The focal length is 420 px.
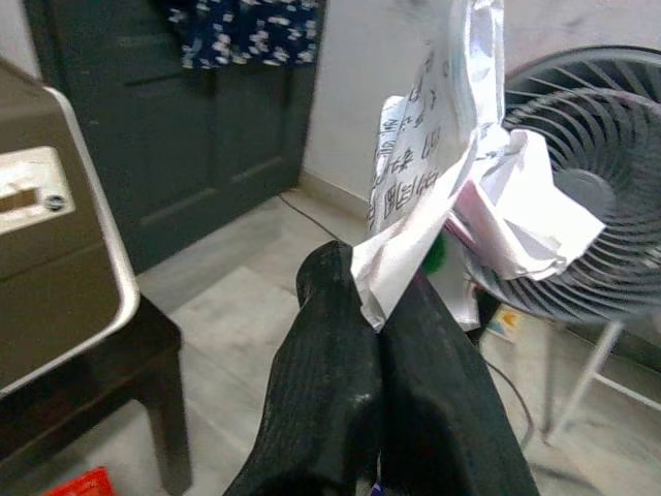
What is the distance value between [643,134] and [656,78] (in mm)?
43

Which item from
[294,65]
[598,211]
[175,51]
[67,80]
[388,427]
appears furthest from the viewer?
[294,65]

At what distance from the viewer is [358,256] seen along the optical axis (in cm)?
7.3

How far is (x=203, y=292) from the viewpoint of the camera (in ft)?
3.514

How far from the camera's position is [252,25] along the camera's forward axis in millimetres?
957

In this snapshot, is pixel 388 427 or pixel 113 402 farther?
pixel 113 402

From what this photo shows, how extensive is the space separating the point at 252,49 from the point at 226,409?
818mm

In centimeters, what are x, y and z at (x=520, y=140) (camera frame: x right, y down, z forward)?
(4.3, -2.4, 9.4)

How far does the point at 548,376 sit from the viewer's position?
1.036 m

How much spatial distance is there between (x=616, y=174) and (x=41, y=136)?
454 mm

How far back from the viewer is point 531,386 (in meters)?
1.000

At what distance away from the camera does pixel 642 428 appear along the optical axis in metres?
0.966

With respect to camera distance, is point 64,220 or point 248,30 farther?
point 248,30

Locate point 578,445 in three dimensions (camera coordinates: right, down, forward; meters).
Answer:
(0.538, 0.435, 0.900)

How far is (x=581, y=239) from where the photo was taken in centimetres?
8.7

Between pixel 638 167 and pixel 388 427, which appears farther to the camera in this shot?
pixel 638 167

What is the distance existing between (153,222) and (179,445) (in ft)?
1.938

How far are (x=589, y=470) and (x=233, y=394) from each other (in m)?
0.753

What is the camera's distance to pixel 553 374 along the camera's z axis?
41.12 inches

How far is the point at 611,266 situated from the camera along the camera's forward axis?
0.380 meters

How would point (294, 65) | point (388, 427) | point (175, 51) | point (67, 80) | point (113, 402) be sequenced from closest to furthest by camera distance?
point (388, 427), point (113, 402), point (67, 80), point (175, 51), point (294, 65)

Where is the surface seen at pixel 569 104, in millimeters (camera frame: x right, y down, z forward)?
(207, -121, 360)

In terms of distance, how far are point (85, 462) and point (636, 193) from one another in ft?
3.007
